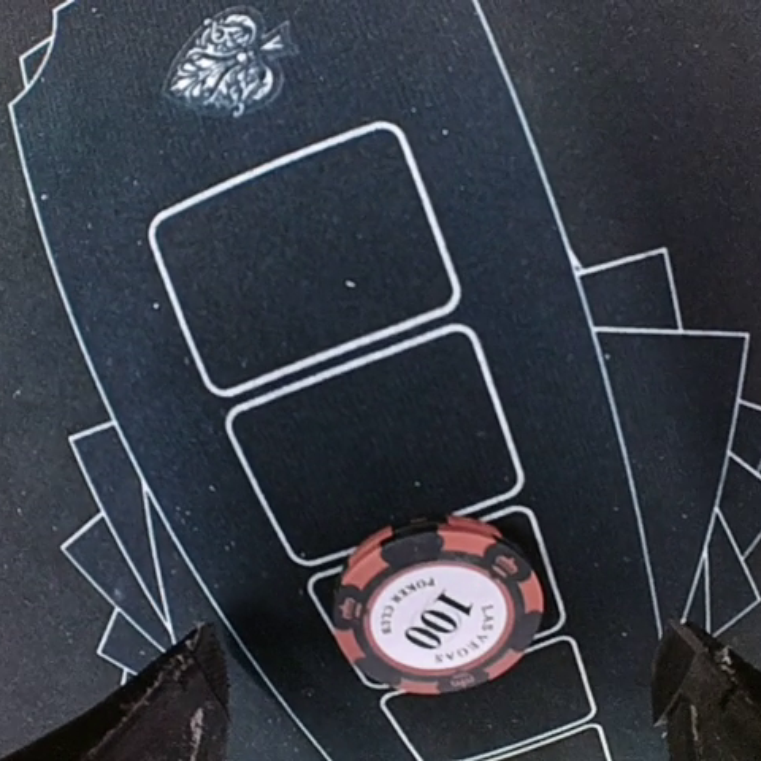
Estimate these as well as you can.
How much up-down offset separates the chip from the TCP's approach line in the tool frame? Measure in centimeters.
1.3 cm up.

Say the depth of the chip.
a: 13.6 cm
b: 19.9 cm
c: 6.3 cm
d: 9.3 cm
d

